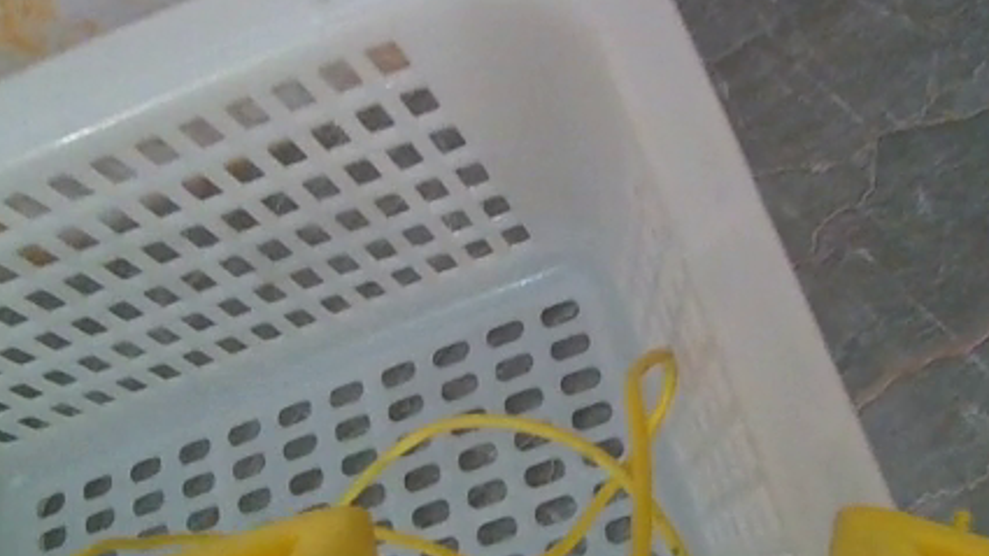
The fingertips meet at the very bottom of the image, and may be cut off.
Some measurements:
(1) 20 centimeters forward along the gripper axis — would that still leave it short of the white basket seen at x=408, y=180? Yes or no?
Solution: no
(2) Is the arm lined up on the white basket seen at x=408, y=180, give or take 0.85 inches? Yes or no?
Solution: no
